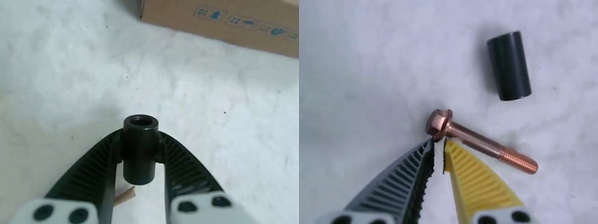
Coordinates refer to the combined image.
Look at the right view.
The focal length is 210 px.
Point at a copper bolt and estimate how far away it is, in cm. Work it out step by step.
Position in the image: (478, 142)
Endpoints: (428, 119), (522, 154)
Size in pixels = √((522 − 428)² + (154 − 119)²) = 100 px
Physical size ≈ 6.7 cm
Distance = focal length × physical size ÷ size in pixels = 210 × 6.7 ÷ 100 = 14.1 cm
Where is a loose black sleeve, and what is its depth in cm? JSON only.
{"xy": [509, 65], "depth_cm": 11.6}
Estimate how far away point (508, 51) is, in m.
0.114
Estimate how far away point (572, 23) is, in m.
0.126
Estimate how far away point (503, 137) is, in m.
0.139
